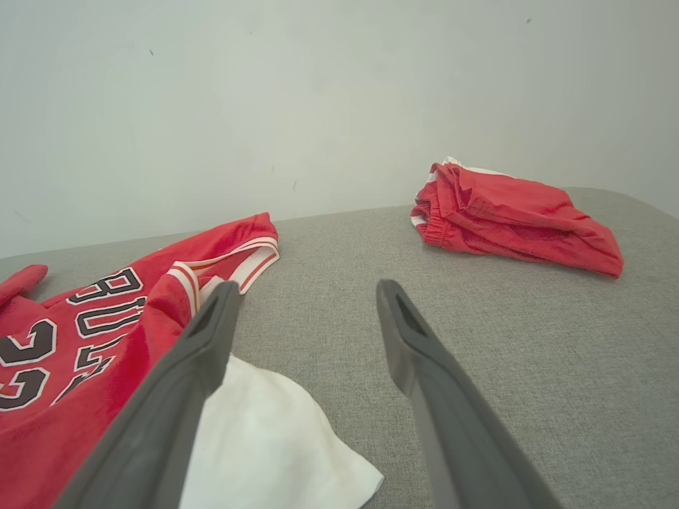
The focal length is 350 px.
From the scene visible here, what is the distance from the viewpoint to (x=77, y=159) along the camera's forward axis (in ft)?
1.912

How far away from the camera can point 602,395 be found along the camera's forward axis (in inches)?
7.66

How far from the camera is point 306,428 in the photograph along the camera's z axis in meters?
0.184

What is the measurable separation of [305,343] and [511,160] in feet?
1.637

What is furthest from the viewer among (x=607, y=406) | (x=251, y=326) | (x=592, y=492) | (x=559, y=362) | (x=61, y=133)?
(x=61, y=133)

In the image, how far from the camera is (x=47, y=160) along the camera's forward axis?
58.5cm

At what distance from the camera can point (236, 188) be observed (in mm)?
607

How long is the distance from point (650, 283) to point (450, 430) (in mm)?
294

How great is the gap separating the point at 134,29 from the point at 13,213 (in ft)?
1.463

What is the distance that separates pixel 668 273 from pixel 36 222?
933mm

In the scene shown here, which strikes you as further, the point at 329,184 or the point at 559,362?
the point at 329,184

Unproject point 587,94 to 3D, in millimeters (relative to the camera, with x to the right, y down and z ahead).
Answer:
(372, -240, 528)

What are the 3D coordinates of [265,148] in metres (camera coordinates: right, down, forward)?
(-0.121, -0.177, 0.574)

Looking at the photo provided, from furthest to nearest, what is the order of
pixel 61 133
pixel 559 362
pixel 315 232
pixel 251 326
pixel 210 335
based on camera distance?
1. pixel 61 133
2. pixel 315 232
3. pixel 251 326
4. pixel 559 362
5. pixel 210 335

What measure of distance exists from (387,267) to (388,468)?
0.552ft

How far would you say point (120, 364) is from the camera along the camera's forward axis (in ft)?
0.693

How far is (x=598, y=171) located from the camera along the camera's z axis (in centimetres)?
58.2

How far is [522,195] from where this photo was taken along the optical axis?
34.4cm

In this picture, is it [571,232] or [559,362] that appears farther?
[571,232]

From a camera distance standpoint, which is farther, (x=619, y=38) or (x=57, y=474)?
(x=619, y=38)

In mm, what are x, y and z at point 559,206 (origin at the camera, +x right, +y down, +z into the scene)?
(212, -47, 345)

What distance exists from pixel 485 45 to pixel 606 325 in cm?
44.0

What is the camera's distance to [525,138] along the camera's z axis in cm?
56.1
